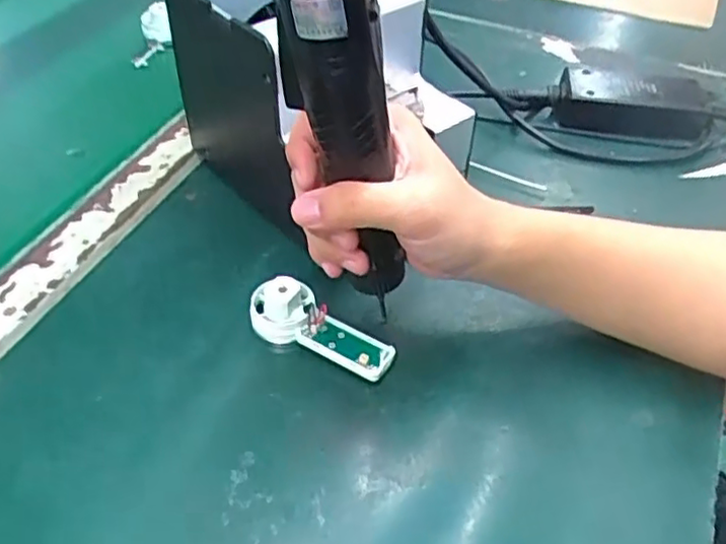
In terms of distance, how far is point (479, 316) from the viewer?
0.441 m

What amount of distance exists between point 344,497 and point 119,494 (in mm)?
114

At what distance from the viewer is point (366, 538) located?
337 mm

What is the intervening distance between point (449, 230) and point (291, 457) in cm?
14.7

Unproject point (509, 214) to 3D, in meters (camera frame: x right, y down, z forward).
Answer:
(0.079, -0.031, 0.367)

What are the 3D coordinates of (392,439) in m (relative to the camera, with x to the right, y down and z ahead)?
(0.016, 0.091, 0.372)

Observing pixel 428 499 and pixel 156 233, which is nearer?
pixel 428 499

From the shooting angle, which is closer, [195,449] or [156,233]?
[195,449]

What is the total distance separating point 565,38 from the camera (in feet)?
2.332

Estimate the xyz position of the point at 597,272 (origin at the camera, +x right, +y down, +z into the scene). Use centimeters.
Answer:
(12.8, 0.0, 37.4)

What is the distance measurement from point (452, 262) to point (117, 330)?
208 mm

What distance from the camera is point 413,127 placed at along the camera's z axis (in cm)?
34.9

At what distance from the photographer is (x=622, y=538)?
340mm

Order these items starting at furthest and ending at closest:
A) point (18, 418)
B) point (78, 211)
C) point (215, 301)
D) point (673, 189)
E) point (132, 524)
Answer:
point (673, 189) > point (78, 211) > point (215, 301) > point (18, 418) > point (132, 524)

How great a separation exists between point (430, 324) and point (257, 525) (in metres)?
0.161

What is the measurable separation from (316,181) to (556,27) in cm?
50.5

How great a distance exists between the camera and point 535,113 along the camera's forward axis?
0.596 metres

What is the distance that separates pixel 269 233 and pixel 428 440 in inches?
7.63

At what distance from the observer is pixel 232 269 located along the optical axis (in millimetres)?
459

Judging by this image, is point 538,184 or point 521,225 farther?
point 538,184

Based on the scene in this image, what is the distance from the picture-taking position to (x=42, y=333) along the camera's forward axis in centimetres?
41.5

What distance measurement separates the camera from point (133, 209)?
1.614 ft

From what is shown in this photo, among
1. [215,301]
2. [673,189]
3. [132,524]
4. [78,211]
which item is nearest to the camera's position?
[132,524]
